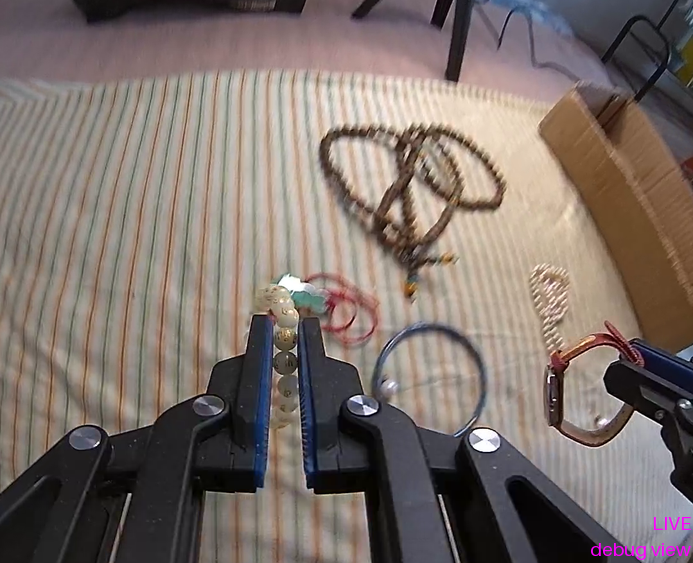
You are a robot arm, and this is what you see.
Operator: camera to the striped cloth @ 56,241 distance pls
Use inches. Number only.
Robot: 7.2
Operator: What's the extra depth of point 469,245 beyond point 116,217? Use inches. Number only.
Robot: 2.7
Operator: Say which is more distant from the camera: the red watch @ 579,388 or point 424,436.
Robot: red watch @ 579,388
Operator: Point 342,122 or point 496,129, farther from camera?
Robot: point 496,129
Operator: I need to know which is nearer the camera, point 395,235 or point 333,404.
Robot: point 333,404
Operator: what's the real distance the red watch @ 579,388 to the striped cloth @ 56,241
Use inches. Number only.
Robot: 14.4
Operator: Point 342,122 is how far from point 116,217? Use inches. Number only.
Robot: 7.0
